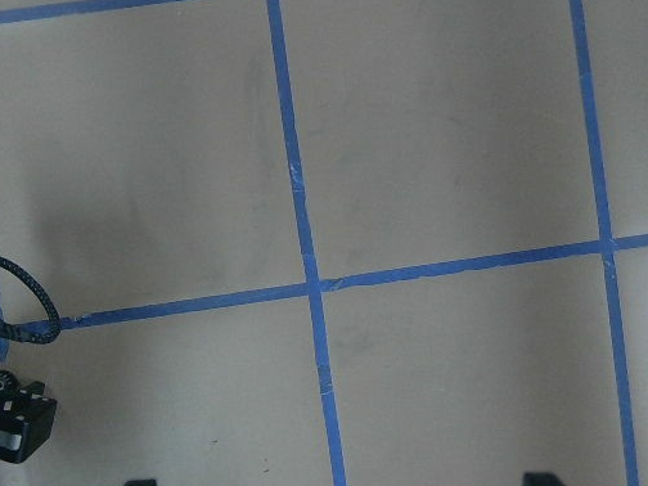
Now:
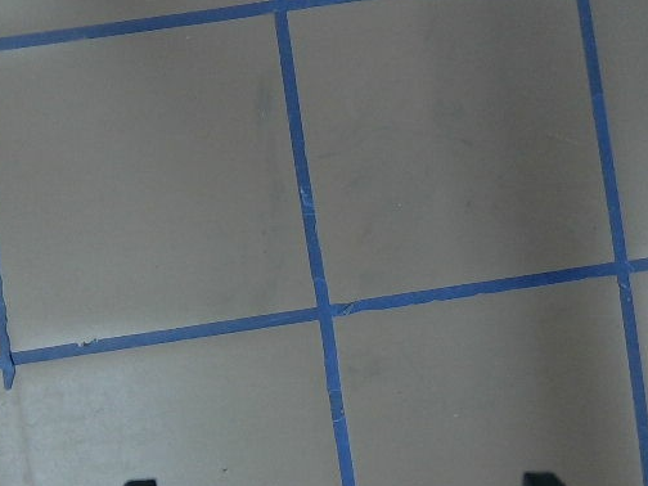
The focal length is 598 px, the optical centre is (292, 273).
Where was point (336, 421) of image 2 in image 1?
[324, 394]
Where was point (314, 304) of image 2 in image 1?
[303, 279]
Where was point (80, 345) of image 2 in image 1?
[72, 319]
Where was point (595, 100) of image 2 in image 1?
[584, 80]
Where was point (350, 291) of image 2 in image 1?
[339, 267]
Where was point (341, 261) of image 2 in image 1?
[330, 238]
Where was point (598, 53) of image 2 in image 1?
[587, 32]
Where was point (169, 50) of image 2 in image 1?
[160, 26]
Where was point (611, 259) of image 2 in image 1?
[596, 237]
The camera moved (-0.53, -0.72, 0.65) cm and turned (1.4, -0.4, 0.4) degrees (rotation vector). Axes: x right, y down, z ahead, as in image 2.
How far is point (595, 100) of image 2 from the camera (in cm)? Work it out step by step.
Match in image 1: (584, 80)
Lens distortion: small
Corrected for the turn = (584, 80) rotated by (-1.4, 0.4, -0.4) degrees = (586, 93)
Parallax in x = 586 - 595 = -9 px, too small to triangulate
Depth by eye ≈ 46.9 cm
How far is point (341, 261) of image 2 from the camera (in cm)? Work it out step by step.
Match in image 1: (330, 238)
Lens distortion: small
Corrected for the turn = (330, 238) rotated by (-1.4, 0.4, -0.4) degrees = (334, 252)
Parallax in y = 252 - 261 = -9 px, too small to triangulate
Depth by eye ≈ 46.5 cm
